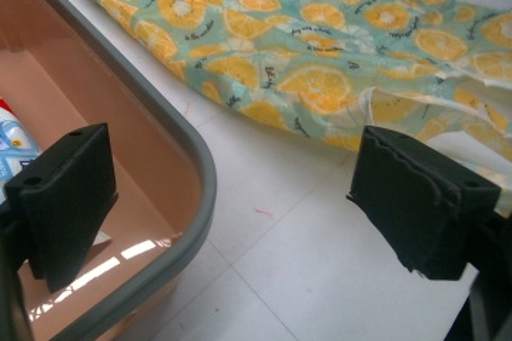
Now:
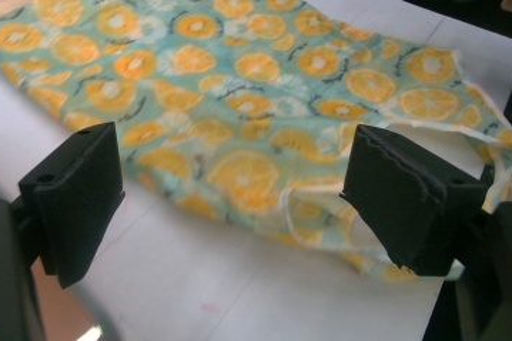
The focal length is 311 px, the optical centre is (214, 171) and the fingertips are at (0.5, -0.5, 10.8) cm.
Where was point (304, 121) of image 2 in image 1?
[374, 58]
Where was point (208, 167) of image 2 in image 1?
[278, 79]
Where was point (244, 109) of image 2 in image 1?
[311, 44]
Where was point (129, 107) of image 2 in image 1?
[197, 27]
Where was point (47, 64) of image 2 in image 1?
out of view
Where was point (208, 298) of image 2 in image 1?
[263, 204]
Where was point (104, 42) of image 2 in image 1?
out of view
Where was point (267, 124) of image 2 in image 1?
[336, 55]
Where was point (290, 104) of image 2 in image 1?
[358, 45]
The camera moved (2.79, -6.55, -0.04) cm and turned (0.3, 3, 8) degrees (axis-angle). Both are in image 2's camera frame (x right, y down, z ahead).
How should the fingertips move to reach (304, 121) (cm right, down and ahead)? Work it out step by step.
In image 1: (374, 58)
Lens distortion: small
With the camera's turn undone = (374, 58) rotated by (-0.3, -3, -8) degrees = (337, 43)
Parallax in y = 43 - 121 = -78 px
Pixels from centre = 43 - 171 = -128 px
Depth = (focal length × move down - pixels from centre × move ahead) / parallax = (311 × (-6.55) - (-128) × (-0.04)) / (-78) = (-2037.05 - 5.12) / (-78) = -2042.17 / (-78) = 26.2 cm
Right of the camera = (x - centre x) × depth / focal length = (304 - 214) × 26.2 / 311 = 7.6 cm
Down from the camera = (y - centre y) × depth / focal length = (121 - 171) × 26.2 / 311 = -4.2 cm
From the fingertips = (right, down, depth) - fingertips = (7.6, -4.2, 26.2) - (0.5, -0.5, 10.8) = (7.1, -3.7, 15.4) cm
Between the fingers? no
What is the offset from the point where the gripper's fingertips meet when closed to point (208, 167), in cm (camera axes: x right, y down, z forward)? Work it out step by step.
In image 1: (278, 79)
Lens distortion: small
With the camera's turn undone = (278, 79) rotated by (-0.3, -3, -8) degrees = (248, 75)
Parallax in y = 75 - 167 = -92 px
Pixels from centre = 75 - 171 = -96 px
Depth = (focal length × move down - pixels from centre × move ahead) / parallax = (311 × (-6.55) - (-96) × (-0.04)) / (-92) = (-2037.05 - 3.84) / (-92) = -2040.89 / (-92) = 22.2 cm
Right of the camera = (x - centre x) × depth / focal length = (208 - 214) × 22.2 / 311 = -0.4 cm
Down from the camera = (y - centre y) × depth / focal length = (167 - 171) × 22.2 / 311 = -0.3 cm
From the fingertips = (right, down, depth) - fingertips = (-0.4, -0.3, 22.2) - (0.5, -0.5, 10.8) = (-0.9, 0.2, 11.4) cm
Between the fingers? no
